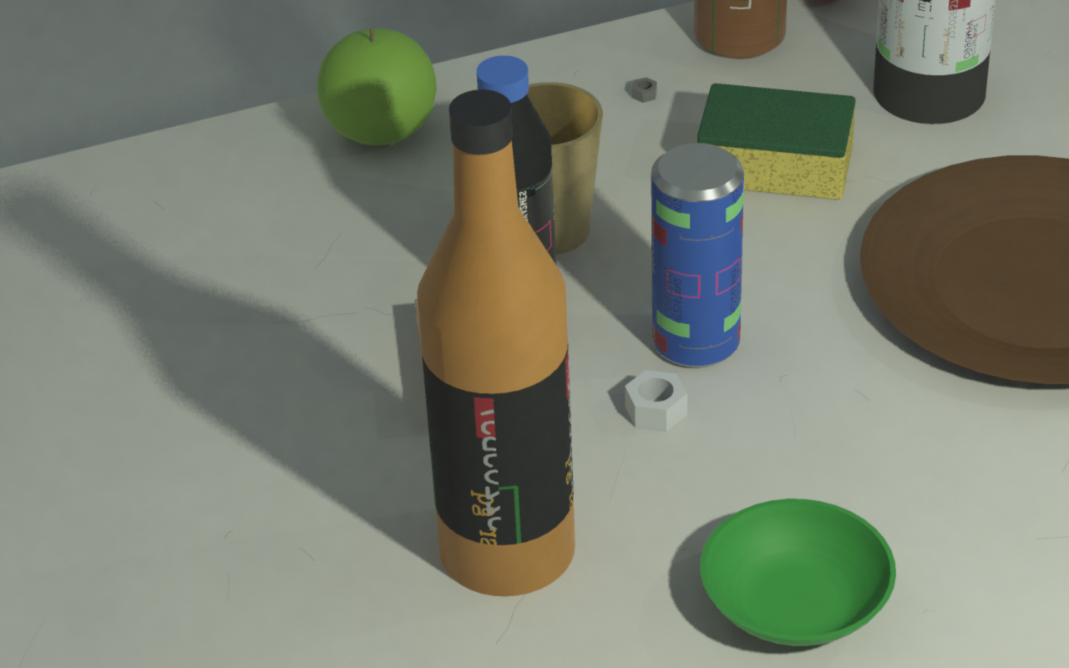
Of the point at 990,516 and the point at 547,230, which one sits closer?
the point at 990,516

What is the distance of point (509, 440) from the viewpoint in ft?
4.295

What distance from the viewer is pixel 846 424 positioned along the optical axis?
1479 mm

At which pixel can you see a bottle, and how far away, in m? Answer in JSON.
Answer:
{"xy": [496, 372], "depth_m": 1.278}

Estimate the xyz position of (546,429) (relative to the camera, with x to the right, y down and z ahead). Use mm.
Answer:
(6, 50, 1317)

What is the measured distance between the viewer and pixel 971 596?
4.505 feet

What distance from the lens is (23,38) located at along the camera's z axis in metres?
3.458

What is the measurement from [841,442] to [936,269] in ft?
0.546

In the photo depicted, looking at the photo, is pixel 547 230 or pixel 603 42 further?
pixel 603 42

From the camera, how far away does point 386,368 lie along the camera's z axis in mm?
1530

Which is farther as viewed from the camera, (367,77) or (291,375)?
(367,77)

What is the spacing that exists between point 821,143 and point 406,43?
28.1 cm

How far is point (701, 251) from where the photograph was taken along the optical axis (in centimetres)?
145.7

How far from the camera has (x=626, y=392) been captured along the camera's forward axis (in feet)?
4.871

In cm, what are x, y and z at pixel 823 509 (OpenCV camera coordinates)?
(15.8, 9.6, 139.0)

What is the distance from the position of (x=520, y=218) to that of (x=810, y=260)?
38.1 cm

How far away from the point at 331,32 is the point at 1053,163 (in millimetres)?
1935

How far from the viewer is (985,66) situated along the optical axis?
1.687 m
